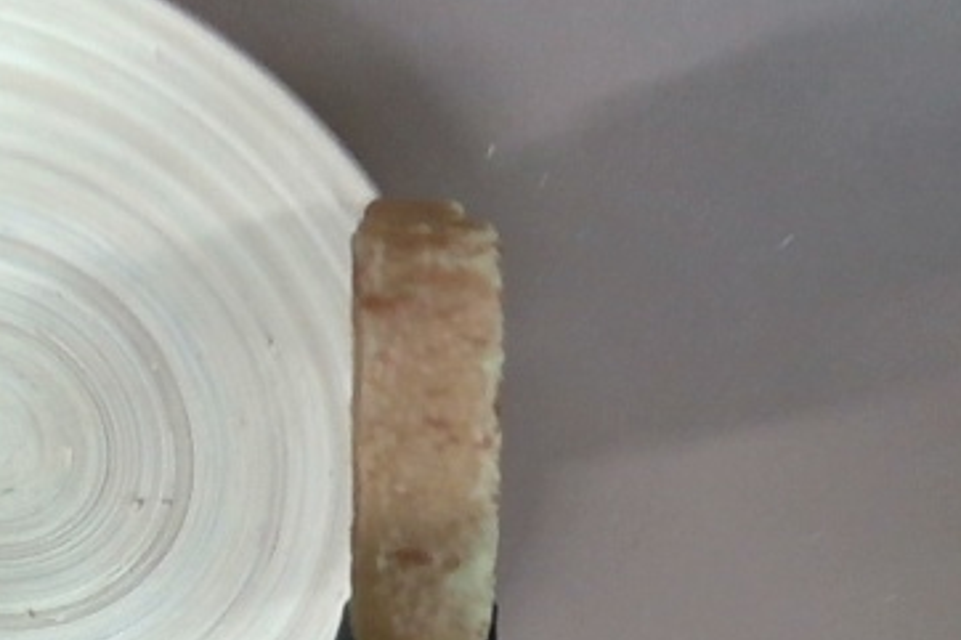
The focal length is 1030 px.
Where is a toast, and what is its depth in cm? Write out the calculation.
Pixel: (426, 436)
Edges: (354, 557), (495, 558)
Apparent size = sqrt((495 - 354)**2 + (558 - 557)**2) = 141 px
Physical size ~ 1.7 cm
Depth = focal length * physical size / apparent size = 1030 * 1.7 / 141 = 12.4 cm
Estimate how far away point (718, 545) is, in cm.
33.5
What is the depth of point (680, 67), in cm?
28.9
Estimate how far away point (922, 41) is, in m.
0.287
